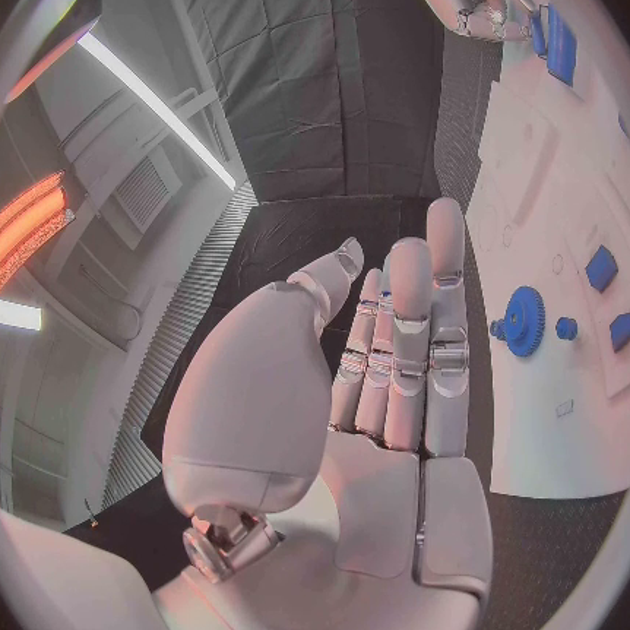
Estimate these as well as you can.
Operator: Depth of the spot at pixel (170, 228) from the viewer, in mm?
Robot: approx. 1605 mm
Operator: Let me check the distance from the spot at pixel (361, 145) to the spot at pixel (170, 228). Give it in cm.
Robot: approx. 182.8 cm
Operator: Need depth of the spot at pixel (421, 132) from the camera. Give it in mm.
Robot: approx. 744 mm
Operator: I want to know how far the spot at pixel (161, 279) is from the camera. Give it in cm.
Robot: approx. 140.6 cm
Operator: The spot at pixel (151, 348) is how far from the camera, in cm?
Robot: approx. 117.6 cm
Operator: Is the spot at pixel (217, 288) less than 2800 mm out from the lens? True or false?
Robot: true
